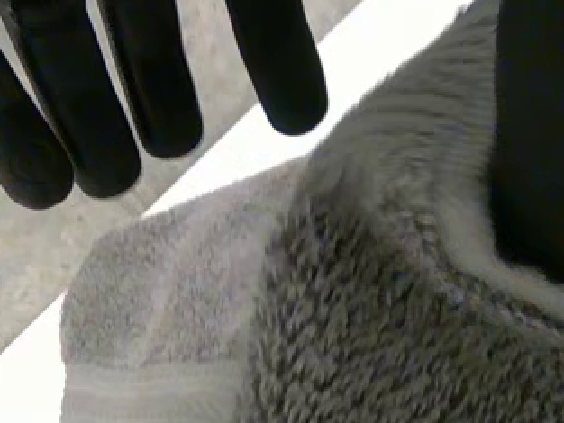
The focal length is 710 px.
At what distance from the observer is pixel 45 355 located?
21.45 inches

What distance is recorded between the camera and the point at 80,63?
13.8 cm

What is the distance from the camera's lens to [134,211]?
2.163ft

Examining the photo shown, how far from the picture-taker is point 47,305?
2.043 ft

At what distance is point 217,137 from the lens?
706mm

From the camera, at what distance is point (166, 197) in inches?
26.13

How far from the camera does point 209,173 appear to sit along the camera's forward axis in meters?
0.645

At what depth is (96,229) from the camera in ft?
2.104
